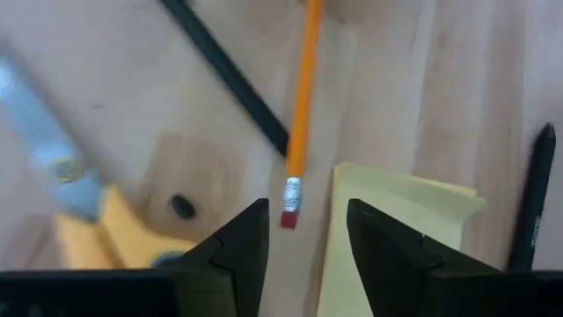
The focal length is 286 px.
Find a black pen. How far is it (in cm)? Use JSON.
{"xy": [230, 75], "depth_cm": 14.3}
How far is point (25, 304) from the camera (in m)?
0.036
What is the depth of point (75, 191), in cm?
12.1
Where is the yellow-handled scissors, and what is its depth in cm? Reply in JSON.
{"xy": [115, 219], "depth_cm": 12.0}
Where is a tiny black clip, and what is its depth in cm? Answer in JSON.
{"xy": [183, 205], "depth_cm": 13.3}
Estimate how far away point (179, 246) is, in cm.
12.4
